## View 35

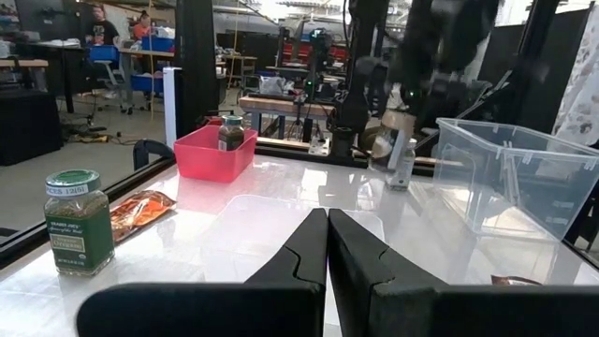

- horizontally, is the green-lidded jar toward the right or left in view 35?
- left
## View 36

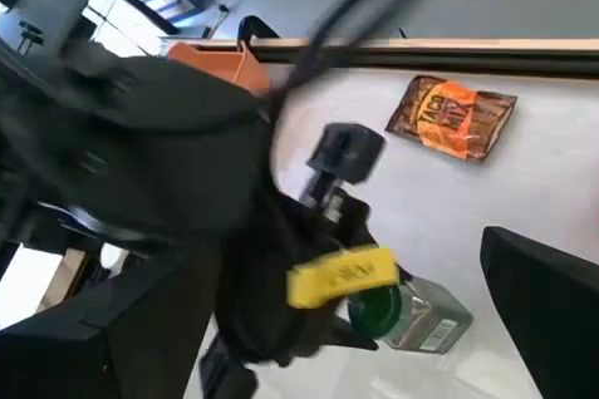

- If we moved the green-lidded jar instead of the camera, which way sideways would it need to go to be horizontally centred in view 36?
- left
